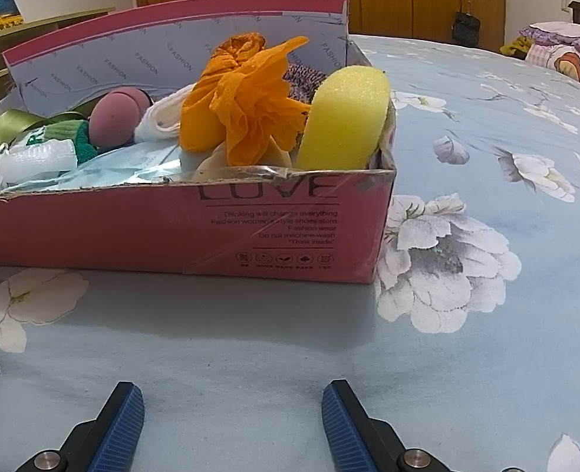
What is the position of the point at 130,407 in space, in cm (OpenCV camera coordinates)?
(-4.6, 5.0, 9.0)

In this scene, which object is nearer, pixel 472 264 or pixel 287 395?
pixel 287 395

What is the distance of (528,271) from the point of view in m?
0.143

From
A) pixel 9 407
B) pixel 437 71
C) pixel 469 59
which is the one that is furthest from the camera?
pixel 469 59

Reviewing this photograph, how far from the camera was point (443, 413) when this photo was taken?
99 millimetres

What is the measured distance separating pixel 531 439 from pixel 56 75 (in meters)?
0.368

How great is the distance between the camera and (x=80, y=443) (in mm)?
67

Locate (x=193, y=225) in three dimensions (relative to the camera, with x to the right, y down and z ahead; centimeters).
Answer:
(-3.4, -0.4, 12.6)

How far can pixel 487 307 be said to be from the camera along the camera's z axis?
0.425ft

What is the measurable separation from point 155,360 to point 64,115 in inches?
7.46

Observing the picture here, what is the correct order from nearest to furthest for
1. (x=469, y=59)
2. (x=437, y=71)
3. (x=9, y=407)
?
(x=9, y=407)
(x=437, y=71)
(x=469, y=59)

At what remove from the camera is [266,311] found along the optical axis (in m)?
0.134

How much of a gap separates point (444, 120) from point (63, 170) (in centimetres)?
26.4

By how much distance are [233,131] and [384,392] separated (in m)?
0.100

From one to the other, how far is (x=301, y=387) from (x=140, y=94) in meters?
0.211

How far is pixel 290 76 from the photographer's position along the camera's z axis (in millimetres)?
203

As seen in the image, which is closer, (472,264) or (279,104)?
(279,104)

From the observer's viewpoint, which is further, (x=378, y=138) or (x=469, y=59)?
(x=469, y=59)

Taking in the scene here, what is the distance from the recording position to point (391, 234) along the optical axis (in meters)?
0.162

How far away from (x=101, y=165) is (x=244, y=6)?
145 mm

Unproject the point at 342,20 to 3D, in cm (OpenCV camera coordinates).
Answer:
(3.9, -14.3, 20.7)

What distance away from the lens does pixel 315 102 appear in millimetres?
115

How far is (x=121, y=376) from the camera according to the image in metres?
0.109
